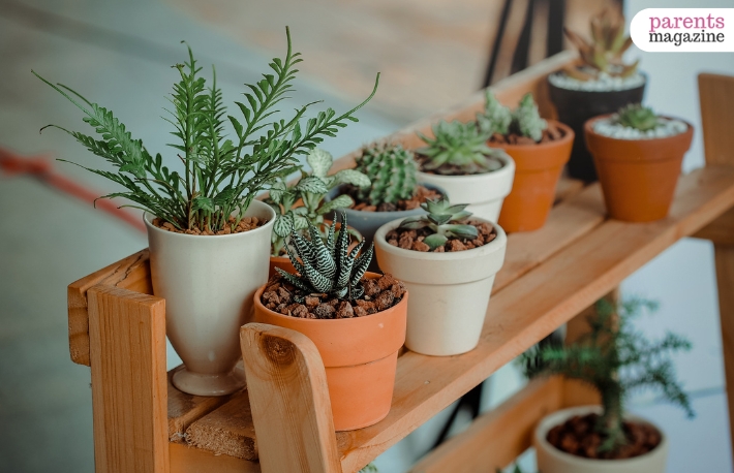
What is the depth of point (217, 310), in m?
1.31
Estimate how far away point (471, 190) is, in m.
1.50
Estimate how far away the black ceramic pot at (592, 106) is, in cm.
176.2
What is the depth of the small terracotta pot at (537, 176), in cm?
160.5
